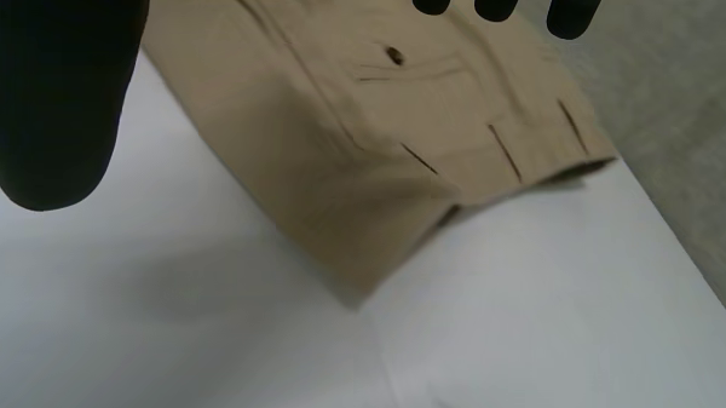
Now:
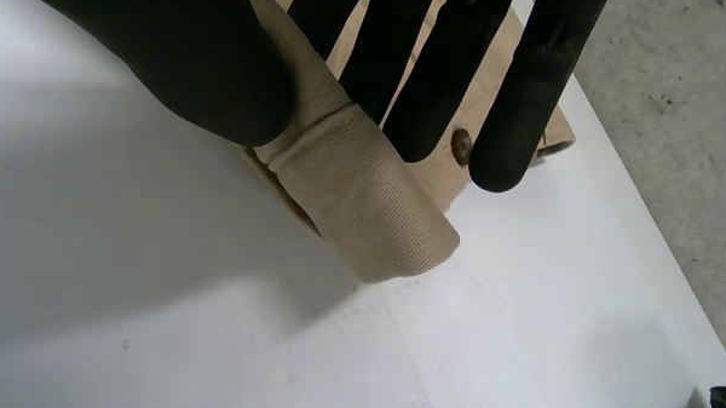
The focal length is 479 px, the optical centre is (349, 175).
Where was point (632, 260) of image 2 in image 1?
out of view
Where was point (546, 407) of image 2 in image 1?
out of view
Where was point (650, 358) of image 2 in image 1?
out of view
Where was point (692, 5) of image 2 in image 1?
out of view
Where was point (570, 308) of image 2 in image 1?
out of view
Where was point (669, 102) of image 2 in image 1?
out of view
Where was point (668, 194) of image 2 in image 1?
out of view
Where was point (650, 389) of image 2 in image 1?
out of view
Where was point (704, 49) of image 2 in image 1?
out of view
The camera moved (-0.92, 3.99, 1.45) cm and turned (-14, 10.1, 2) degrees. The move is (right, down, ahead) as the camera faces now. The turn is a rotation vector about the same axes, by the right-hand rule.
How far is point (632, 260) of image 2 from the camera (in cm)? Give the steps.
Same point in image 1: out of view, so can't triangulate
Depth by eye: about 45.4 cm
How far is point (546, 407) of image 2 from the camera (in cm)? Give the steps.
Same point in image 1: out of view, so can't triangulate
Depth by eye: about 23.9 cm
